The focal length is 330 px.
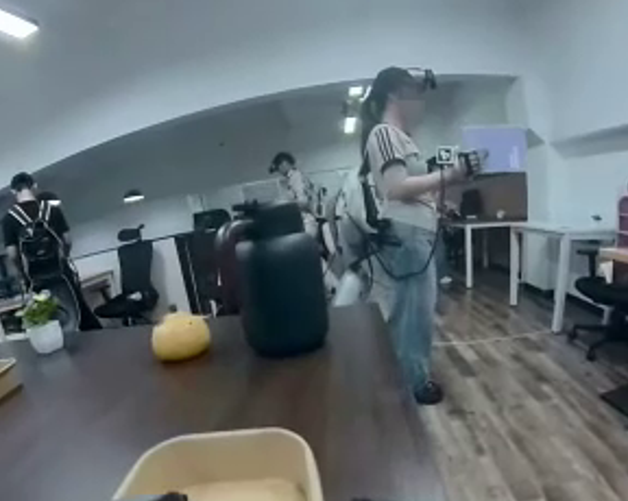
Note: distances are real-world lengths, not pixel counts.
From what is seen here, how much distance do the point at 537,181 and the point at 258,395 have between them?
362.3 cm

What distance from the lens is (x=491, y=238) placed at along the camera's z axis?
14.553 ft

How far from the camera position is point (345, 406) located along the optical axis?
30.9cm

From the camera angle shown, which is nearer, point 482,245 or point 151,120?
point 151,120

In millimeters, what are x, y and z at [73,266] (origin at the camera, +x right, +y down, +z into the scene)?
(-1770, 32, 2101)

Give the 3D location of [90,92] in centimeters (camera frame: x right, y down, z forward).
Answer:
(-228.2, -183.2, 309.1)

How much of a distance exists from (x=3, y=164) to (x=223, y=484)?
16.701ft

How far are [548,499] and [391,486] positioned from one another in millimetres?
1195

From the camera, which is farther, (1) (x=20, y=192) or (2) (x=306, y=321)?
(1) (x=20, y=192)

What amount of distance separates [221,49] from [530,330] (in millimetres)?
3564

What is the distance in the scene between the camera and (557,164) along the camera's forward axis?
9.254 feet

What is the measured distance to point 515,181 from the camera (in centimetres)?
361.9

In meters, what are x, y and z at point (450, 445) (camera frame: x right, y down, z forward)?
(0.602, 0.783, 1.190)

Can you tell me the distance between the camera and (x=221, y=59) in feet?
9.872

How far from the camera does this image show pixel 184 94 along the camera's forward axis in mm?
3060

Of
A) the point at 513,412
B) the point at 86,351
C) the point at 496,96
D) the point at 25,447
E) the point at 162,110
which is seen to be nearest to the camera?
the point at 25,447

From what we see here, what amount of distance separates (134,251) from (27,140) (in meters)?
2.124

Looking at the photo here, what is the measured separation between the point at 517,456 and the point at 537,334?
1.397 meters

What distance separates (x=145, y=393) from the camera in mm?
373

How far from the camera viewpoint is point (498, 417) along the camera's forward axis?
1.339m

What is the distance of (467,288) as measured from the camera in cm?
362.1

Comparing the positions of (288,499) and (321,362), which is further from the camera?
(321,362)

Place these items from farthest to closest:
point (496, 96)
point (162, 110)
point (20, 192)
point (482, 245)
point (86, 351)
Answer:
point (482, 245), point (496, 96), point (162, 110), point (20, 192), point (86, 351)
